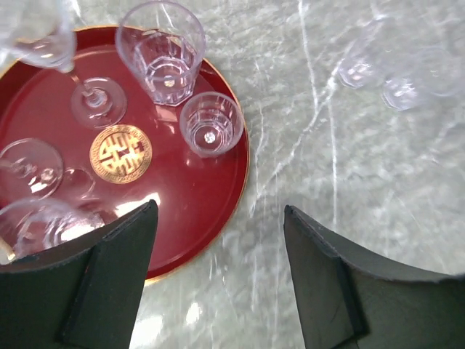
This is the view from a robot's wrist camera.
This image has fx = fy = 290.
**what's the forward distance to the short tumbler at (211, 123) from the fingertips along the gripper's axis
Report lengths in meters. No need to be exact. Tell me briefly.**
Around 0.19 m to go.

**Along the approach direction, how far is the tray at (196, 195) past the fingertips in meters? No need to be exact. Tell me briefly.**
Around 0.12 m forward.

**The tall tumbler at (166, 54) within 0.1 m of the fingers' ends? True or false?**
false

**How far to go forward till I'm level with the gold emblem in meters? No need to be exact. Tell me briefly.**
0.15 m in the pointing direction.

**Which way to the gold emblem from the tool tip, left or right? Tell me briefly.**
From what I can see, left.

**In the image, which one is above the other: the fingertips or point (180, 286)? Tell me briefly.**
The fingertips appear above point (180, 286) in the image.

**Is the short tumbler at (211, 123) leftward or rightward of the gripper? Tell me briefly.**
That's left.

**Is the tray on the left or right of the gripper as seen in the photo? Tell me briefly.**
Left, judging by the image.

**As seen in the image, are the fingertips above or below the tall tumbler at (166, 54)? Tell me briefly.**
In the image, the fingertips are below the tall tumbler at (166, 54).

